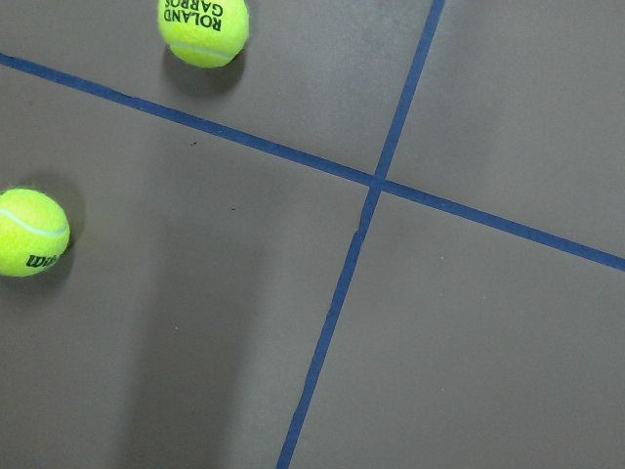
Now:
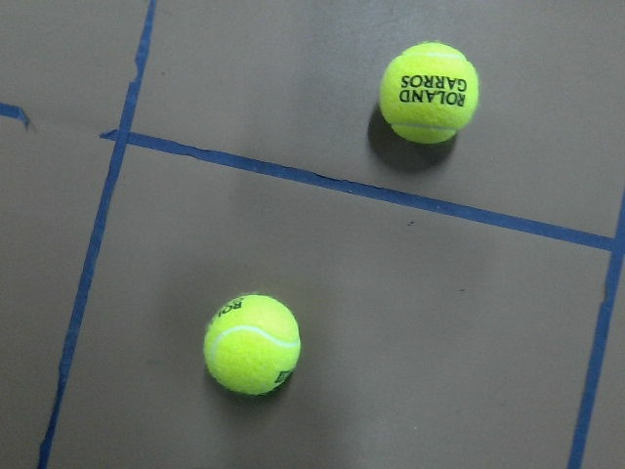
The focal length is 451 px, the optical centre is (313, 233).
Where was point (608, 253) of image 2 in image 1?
[367, 188]
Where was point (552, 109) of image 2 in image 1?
[332, 53]
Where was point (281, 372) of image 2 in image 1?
[32, 256]
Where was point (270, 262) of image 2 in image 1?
[60, 167]
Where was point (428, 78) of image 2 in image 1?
[185, 0]
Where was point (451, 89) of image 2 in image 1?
[205, 12]
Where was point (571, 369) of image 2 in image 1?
[322, 289]
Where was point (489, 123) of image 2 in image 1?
[275, 59]
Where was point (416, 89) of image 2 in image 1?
[175, 9]
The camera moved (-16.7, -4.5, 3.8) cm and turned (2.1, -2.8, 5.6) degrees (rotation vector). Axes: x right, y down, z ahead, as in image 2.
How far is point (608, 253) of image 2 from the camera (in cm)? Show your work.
Match in image 1: (367, 188)
Lens distortion: small
With the camera's turn undone = (367, 188) rotated by (-2.1, 2.8, -5.6) degrees = (385, 198)
Disparity in x = 385 - 608 = -223 px
Pixels from centre = 385 - 313 = 72 px
Depth = (focal length * move right - pixels from centre * move ahead) / disparity = (451 * (-16.7) - 72 * 3.8) / (-223) = (-7531.7 - 273.6) / (-223) = -7805.3 / (-223) = 35.0 cm
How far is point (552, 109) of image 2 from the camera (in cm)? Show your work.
Match in image 1: (332, 53)
Lens distortion: small
With the camera's turn undone = (332, 53) rotated by (-2.1, 2.8, -5.6) degrees = (337, 69)
Disparity in x = 337 - 552 = -215 px
Pixels from centre = 337 - 313 = 24 px
Depth = (focal length * move right - pixels from centre * move ahead) / disparity = (451 * (-16.7) - 24 * 3.8) / (-215) = (-7531.7 - 91.2) / (-215) = -7622.9 / (-215) = 35.5 cm
